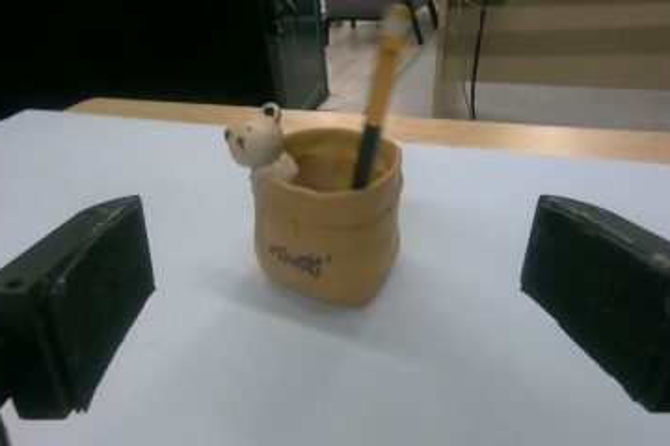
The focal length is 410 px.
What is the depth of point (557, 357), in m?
0.185
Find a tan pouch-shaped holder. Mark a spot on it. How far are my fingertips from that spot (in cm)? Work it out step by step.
Where the fingertips would meet: pixel (340, 246), depth ≈ 11.2 cm
Tan pouch-shaped holder: pixel (326, 229), depth ≈ 19.3 cm
Ahead = object depth - fingertip depth = 19.3 - 11.2 = 8.1 cm
Right of the fingertips ≈ 0.0 cm
Down from the fingertips ≈ -0.3 cm
Total distance = sqrt(ahead^2 + right^2 + down^2) = sqrt(8.1^2 + 0.0^2 + (-0.3)^2) = 8.1 cm
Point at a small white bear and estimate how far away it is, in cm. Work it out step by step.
Pixel: (255, 136)
Edges: (232, 155), (284, 140)
Apparent size = sqrt((284 - 232)^2 + (155 - 140)^2) = 54 px
Physical size ≈ 2.6 cm
Depth = focal length * physical size / apparent size = 410 * 2.6 / 54 = 19.7 cm
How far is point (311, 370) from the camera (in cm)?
19.7
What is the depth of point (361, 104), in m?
2.206
